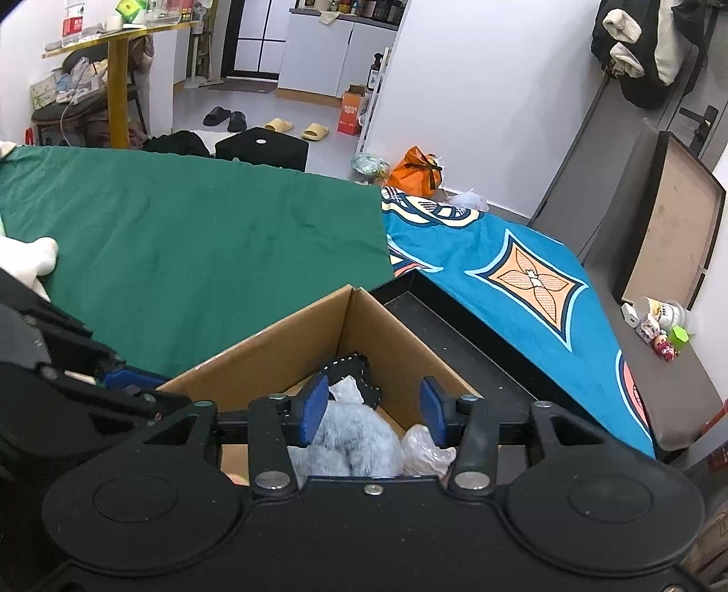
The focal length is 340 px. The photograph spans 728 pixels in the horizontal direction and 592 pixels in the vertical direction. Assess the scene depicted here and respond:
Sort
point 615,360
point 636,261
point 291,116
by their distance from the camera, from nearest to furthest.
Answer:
point 615,360 < point 636,261 < point 291,116

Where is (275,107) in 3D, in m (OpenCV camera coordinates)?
(-0.703, -1.374, 2.062)

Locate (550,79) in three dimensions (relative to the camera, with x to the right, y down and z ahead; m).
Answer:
(0.761, -0.951, 1.088)

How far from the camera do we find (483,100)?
1218 millimetres

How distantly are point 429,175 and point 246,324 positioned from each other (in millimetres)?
1140

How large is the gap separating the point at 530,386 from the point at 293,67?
8.804 feet

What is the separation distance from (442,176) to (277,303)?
1.16 meters

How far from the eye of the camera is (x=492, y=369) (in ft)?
1.16

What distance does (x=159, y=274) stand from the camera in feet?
1.12

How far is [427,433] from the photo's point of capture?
0.24m

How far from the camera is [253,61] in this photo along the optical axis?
94.15 inches

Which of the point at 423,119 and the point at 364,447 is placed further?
the point at 423,119

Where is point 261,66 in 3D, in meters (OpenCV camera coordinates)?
(-1.019, -2.130, 2.427)

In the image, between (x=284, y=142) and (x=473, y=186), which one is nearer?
(x=284, y=142)

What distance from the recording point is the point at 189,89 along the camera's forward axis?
2173 millimetres

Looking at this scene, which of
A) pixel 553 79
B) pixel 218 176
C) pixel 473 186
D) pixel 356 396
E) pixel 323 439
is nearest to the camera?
pixel 323 439

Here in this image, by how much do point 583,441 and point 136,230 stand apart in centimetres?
51.1

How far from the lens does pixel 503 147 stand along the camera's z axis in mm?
1361

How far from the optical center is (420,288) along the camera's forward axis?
39.8 cm

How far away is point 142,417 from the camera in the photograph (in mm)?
112

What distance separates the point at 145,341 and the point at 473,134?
146.9 centimetres

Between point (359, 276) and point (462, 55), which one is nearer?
point (359, 276)

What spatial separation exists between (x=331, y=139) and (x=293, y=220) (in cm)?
156.9
